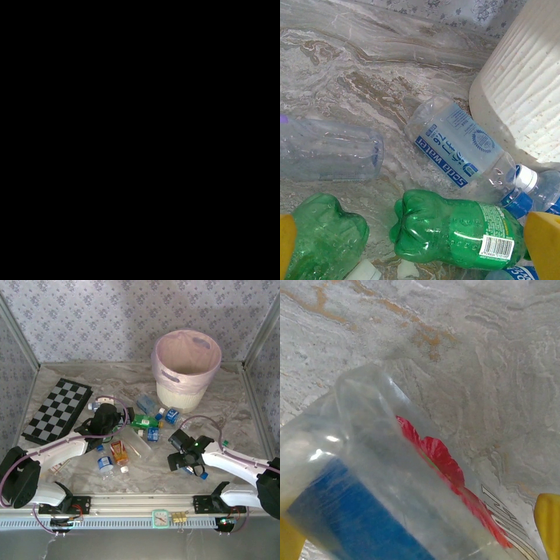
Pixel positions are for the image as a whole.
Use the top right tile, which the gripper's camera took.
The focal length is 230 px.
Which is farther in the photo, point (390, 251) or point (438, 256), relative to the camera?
point (390, 251)

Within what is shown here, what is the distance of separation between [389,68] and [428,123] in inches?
5.45

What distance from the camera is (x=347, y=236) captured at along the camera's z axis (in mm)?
156

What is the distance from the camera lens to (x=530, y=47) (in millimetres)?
245

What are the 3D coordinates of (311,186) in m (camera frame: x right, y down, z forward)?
(-0.107, 0.046, 0.218)

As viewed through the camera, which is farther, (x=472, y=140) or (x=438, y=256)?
(x=472, y=140)

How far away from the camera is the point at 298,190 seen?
211 millimetres

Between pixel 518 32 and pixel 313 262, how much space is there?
298 mm

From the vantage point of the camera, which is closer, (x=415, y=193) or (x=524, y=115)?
(x=415, y=193)

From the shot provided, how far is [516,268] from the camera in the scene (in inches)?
8.13

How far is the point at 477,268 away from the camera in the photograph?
0.202 meters

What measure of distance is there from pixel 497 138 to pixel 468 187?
93mm

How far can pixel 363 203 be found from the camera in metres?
0.228

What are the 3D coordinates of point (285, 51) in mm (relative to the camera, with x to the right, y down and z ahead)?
(-175, -116, 286)

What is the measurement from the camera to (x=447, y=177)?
0.281 m

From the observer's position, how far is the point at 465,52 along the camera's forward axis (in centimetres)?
43.3

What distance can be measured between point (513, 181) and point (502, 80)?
12.2 centimetres
